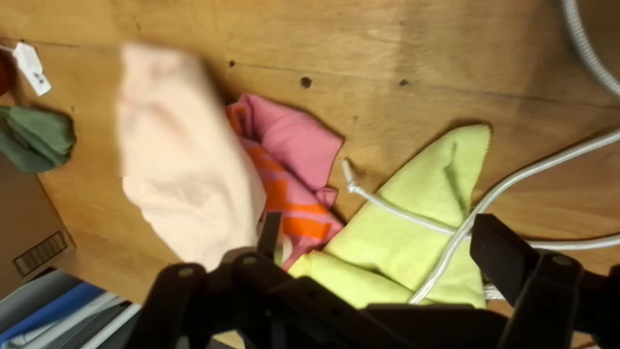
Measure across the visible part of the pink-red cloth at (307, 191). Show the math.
Real size ≈ 13.9 cm
Endpoints: (275, 103), (326, 242)
Size in the image = √((326 − 275)² + (242 − 103)²) = 148 px
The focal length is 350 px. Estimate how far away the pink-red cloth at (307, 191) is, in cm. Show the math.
Distance = focal length × real size / size in the image = 350 × 13.9 / 148 = 32.9 cm
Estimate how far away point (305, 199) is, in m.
0.32
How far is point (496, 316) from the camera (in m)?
0.09
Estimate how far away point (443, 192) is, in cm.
25.2
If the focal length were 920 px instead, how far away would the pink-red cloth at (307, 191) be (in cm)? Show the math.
Distance = focal length × real size / size in the image = 920 × 13.9 / 148 = 86.4 cm
